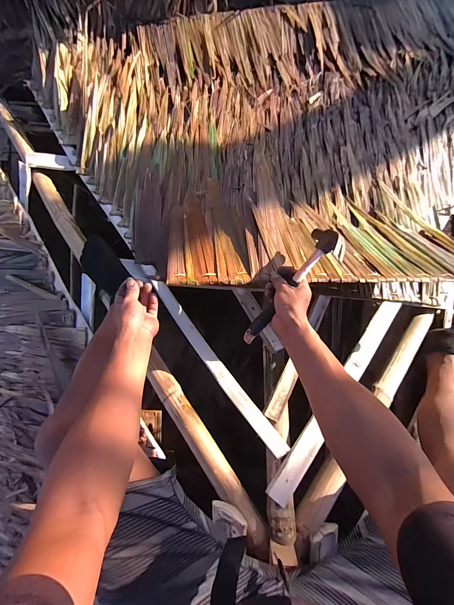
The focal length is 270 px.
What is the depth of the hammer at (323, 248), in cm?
52.2
